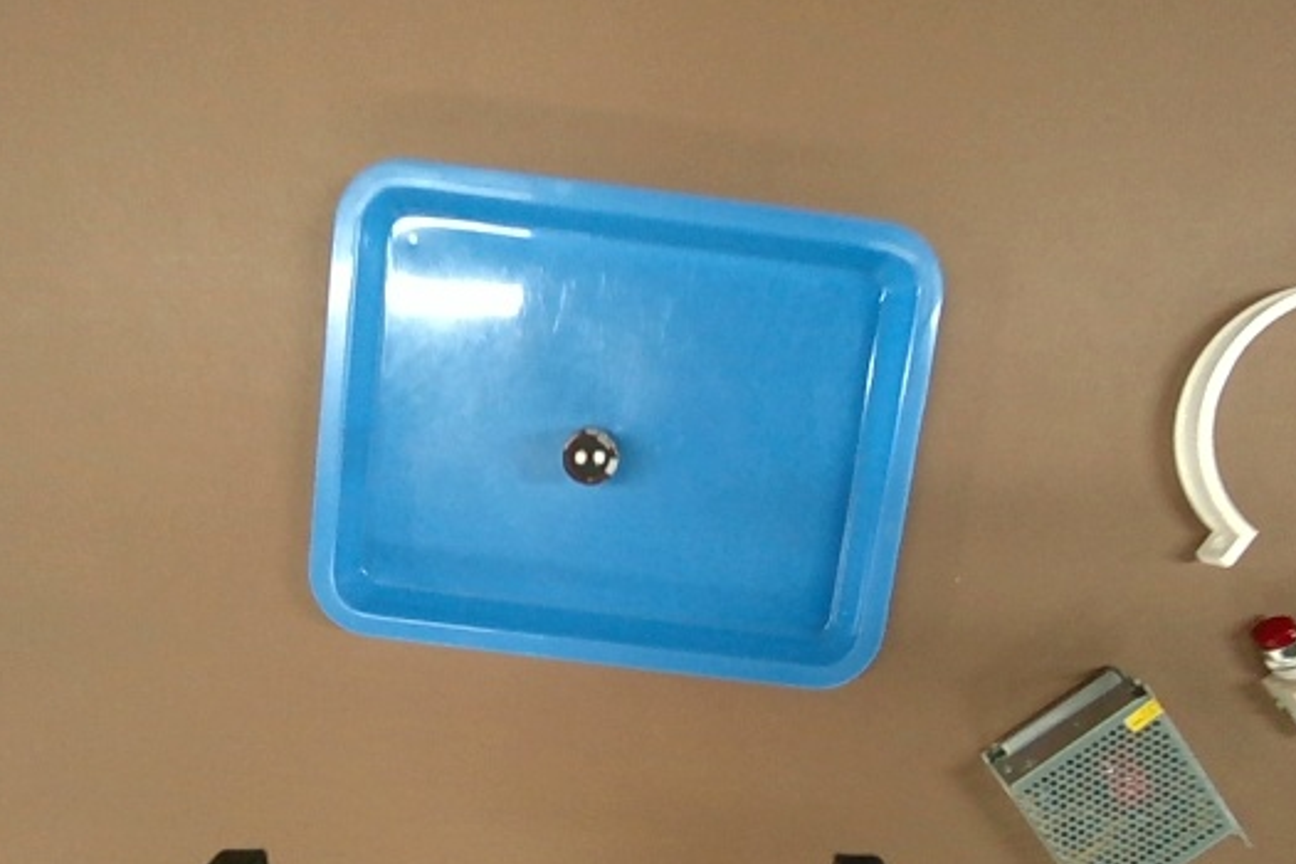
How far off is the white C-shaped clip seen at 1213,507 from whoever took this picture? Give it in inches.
Roughly 21.9 inches
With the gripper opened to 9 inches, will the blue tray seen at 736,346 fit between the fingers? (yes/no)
No
